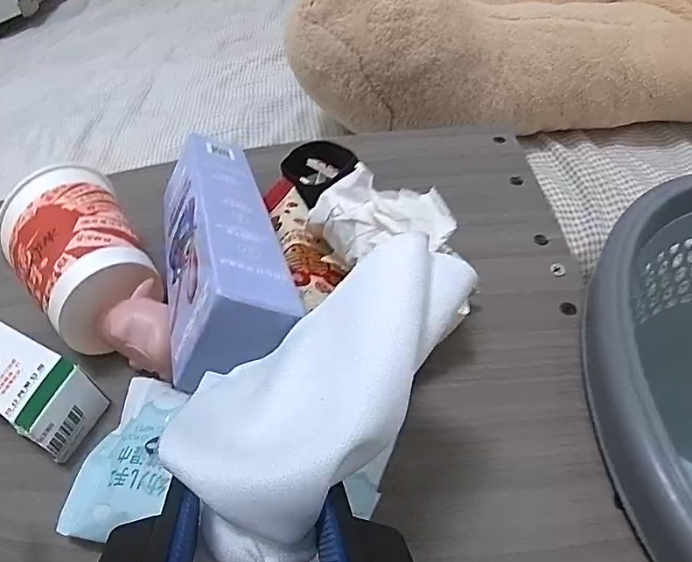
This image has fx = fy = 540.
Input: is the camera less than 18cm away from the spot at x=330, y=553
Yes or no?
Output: yes
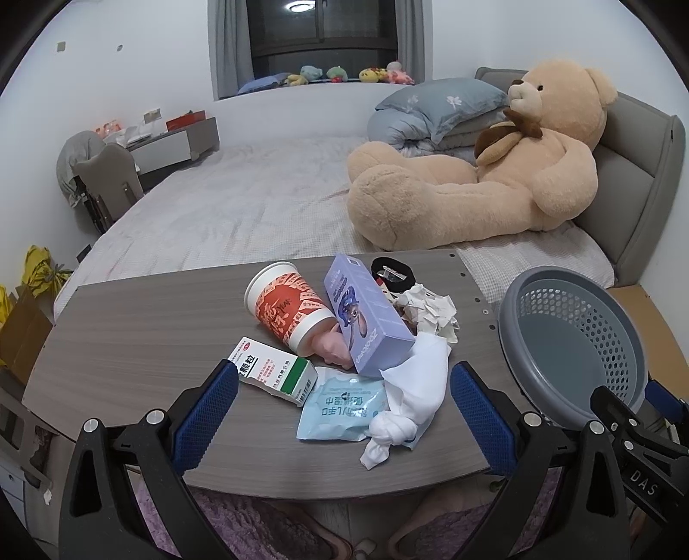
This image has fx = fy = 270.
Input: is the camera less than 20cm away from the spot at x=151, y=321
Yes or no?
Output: no
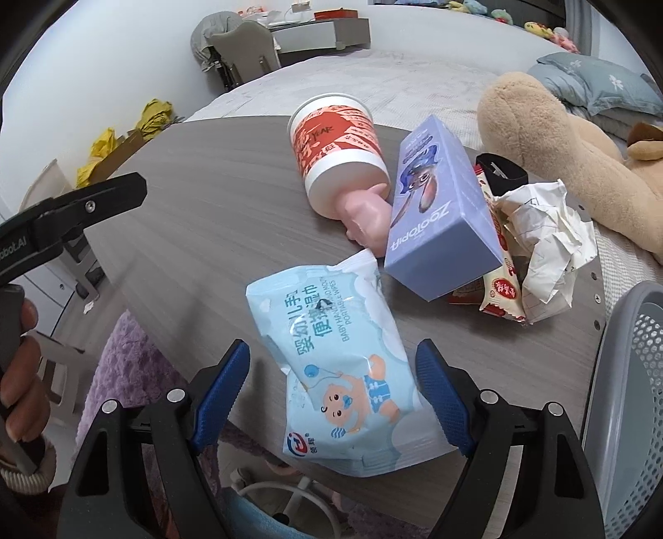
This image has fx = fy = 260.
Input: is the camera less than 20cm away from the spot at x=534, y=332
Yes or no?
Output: yes
